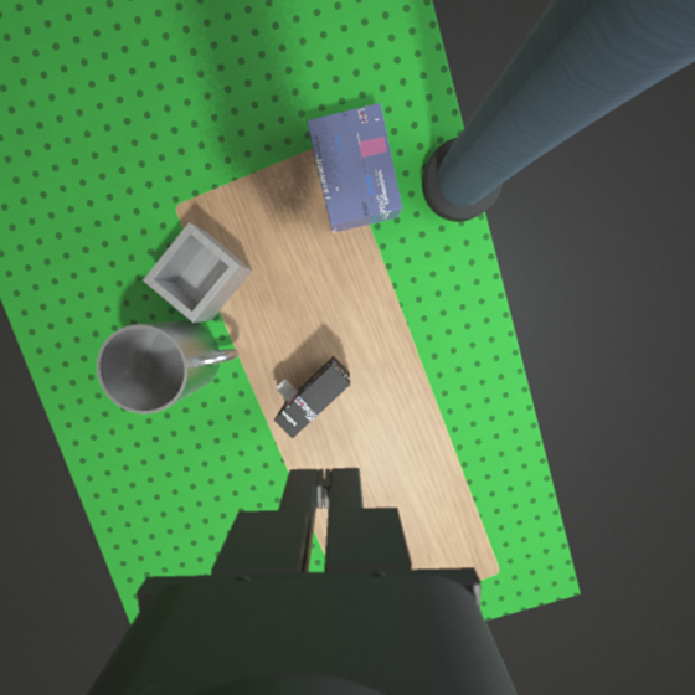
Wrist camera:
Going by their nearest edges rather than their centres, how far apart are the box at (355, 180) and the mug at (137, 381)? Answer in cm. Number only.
17.2
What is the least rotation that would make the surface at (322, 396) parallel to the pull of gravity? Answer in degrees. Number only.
90
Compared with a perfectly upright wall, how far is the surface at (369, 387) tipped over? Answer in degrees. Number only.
90
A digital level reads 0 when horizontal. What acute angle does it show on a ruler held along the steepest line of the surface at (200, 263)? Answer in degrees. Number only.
1
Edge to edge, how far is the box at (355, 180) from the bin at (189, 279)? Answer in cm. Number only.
10.6
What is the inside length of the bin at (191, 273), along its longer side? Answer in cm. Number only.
6.3
